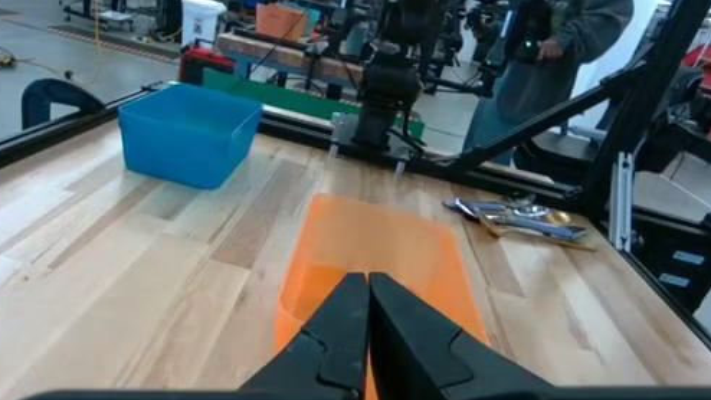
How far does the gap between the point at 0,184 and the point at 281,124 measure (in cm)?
41.2

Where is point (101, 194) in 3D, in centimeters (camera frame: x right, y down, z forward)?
(-25.3, -0.5, 44.8)

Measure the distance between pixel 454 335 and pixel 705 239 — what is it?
0.870 meters

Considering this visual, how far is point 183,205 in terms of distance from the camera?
18.67 inches

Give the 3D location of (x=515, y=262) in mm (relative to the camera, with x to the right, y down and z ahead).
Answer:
(184, 73, 547)

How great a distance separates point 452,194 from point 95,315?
0.522 meters

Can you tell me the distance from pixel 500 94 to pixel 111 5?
196.82 inches

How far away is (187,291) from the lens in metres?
0.352

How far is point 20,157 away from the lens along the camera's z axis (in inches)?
18.41

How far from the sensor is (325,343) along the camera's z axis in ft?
0.227

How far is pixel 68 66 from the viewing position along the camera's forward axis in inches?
146.07

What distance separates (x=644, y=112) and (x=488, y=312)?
450mm

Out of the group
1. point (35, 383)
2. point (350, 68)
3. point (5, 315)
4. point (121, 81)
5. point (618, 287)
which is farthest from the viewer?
point (121, 81)

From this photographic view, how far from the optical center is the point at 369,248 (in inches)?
17.17

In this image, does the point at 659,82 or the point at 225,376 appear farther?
the point at 659,82

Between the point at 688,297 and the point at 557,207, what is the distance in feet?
0.882

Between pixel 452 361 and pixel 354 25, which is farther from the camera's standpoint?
pixel 354 25

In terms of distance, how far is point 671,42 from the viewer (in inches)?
25.79

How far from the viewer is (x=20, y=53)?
3722mm

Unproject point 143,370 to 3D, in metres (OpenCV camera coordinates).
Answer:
(-0.130, 0.105, 0.274)

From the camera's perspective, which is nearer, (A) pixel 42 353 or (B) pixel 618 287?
(A) pixel 42 353

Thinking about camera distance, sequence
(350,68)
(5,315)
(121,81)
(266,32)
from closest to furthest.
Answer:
(5,315) < (350,68) < (266,32) < (121,81)

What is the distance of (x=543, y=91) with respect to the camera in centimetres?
172.5
